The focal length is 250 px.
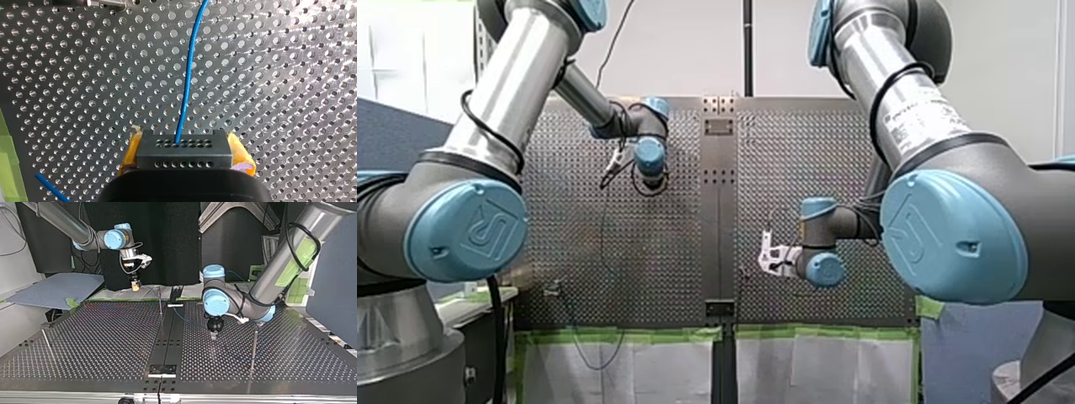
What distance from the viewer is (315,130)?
1.089 ft

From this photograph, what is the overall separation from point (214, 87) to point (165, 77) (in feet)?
0.208

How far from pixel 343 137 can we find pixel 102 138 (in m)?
0.326

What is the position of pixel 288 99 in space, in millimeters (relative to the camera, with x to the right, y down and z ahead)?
(137, -11, 321)

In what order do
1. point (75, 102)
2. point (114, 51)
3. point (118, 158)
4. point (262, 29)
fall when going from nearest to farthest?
point (262, 29) → point (114, 51) → point (75, 102) → point (118, 158)

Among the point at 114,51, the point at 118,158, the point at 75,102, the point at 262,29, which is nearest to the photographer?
the point at 262,29

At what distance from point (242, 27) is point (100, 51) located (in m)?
0.175

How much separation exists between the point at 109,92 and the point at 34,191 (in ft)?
0.695

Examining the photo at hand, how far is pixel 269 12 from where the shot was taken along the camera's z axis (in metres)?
0.290

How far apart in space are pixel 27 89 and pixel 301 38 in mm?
354

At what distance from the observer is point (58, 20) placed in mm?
311

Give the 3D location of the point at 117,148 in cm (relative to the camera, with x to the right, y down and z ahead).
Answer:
(-8.9, 5.8, 36.2)

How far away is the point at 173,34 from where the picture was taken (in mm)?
306

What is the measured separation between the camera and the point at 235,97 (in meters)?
0.325

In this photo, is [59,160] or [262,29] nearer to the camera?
[262,29]

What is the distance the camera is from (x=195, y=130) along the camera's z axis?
0.344 m

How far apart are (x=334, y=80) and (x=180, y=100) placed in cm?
19.0

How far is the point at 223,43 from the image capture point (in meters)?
0.307

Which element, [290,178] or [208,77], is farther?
[290,178]

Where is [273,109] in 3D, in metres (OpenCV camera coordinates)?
(0.120, 0.001, 0.326)

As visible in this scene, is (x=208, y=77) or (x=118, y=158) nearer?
(x=208, y=77)

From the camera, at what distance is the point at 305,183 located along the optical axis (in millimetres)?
361

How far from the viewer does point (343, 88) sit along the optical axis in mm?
312
